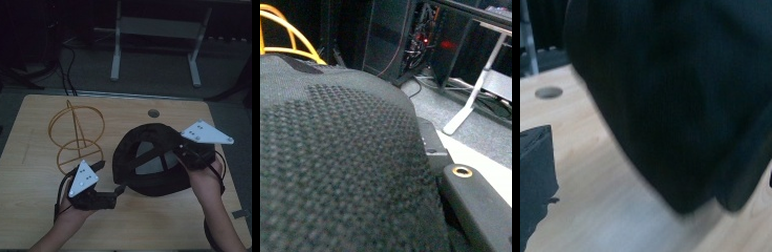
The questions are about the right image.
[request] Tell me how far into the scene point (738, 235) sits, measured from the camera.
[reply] 27.3 cm
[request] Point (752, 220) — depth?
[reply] 29.0 cm
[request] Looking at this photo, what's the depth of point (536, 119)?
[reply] 42.2 cm
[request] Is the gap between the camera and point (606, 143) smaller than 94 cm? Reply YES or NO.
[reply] YES
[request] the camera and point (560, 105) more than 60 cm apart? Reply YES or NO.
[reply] NO
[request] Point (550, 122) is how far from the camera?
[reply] 41.6 cm
